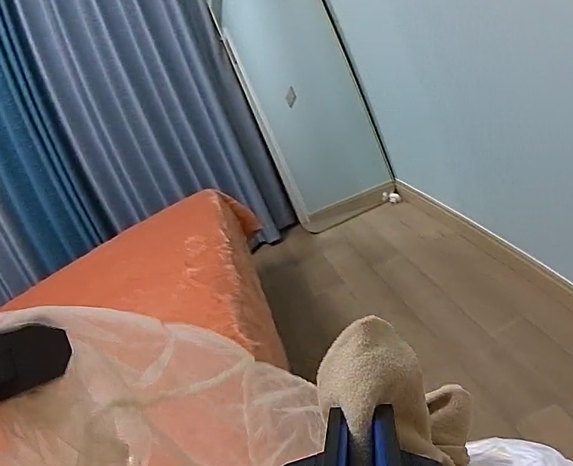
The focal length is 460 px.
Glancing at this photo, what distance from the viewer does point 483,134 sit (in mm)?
1244

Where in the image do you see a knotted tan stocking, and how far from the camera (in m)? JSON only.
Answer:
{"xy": [388, 374], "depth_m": 0.113}

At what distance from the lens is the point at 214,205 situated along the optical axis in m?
1.453

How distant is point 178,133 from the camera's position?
2014 mm

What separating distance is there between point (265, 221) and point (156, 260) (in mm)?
997

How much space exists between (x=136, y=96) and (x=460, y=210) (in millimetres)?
1423

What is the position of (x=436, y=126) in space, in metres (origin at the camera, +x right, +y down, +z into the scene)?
(0.500, -0.378, 1.526)

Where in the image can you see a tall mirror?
(298, 72)

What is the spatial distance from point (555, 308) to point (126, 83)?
1.844 meters

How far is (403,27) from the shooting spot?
142.6cm

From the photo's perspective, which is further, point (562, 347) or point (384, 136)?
point (384, 136)

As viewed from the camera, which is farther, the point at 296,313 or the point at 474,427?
the point at 296,313

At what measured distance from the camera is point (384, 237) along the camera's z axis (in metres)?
1.863

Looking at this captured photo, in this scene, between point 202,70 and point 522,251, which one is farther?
point 202,70

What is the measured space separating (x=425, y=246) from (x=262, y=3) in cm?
129.9

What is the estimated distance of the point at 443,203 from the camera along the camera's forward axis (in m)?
1.753

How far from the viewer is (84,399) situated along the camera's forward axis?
0.484 feet

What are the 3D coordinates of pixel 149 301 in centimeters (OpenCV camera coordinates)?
(-29.6, 13.7, 96.8)

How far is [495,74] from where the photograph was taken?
3.476ft
